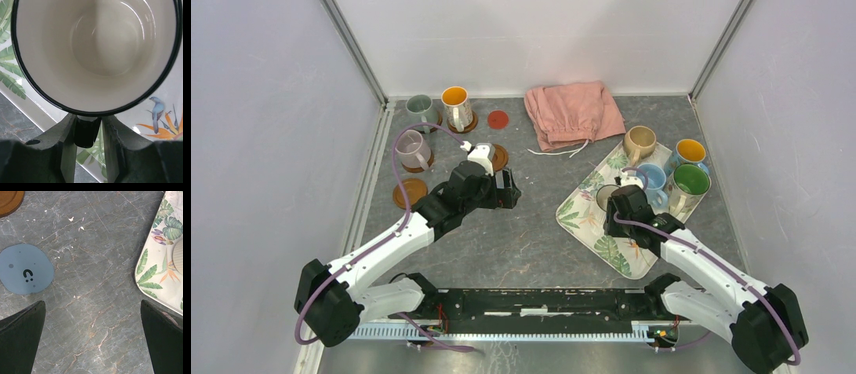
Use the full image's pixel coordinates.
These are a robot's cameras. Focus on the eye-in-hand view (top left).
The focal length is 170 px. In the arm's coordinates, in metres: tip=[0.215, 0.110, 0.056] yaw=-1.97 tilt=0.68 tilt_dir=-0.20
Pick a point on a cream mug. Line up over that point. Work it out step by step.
Cream mug: pixel (95, 53)
Spot straight below the gripper: (90, 110)
Gap right in the image ≈ 0.005 m
Gap up in the image ≈ 0.050 m
Image right, in the arm's axes = (cos(yaw), sin(yaw)) = (cos(-1.97), sin(-1.97)) = (-0.389, -0.921)
Image up, in the arm's axes = (-sin(yaw), cos(yaw)) = (0.921, -0.389)
Move = gap right × image right + gap up × image up = 0.005 × (-0.389, -0.921) + 0.050 × (0.921, -0.389) = (0.044, -0.024) m
Target = tip + move = (0.215, 0.110) + (0.044, -0.024) = (0.259, 0.086) m
Length of the move = √(0.044² + (-0.024)²) = 0.050 m
Lined up to begin with (within 0.02 m)? 0.050 ≥ 0.02, so no
